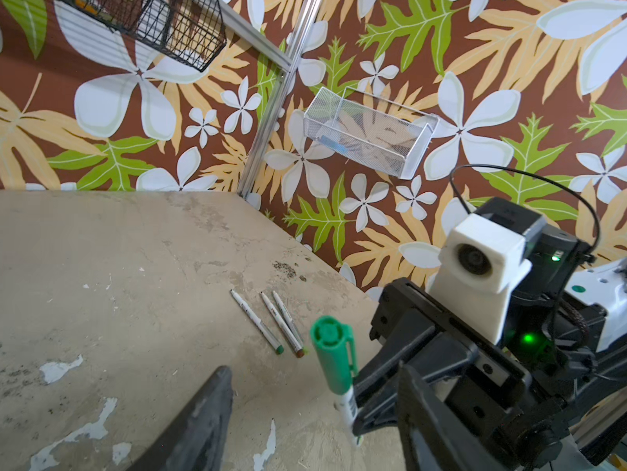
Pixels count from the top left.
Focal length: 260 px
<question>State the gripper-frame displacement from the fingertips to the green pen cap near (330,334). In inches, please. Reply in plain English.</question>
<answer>0.3 in to the right, 0.7 in up and 0.2 in forward, gripper frame.</answer>
